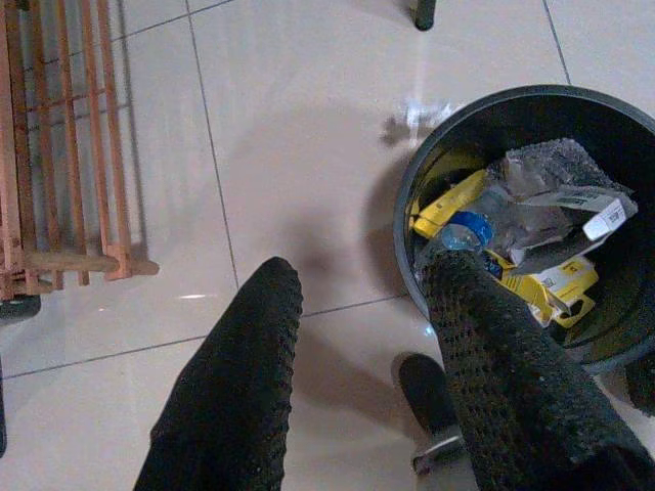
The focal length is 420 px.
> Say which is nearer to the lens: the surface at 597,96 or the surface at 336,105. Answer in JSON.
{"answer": "surface at 597,96"}
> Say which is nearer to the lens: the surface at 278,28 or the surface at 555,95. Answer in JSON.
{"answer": "surface at 555,95"}
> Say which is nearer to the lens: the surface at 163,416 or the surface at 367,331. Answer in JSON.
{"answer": "surface at 163,416"}
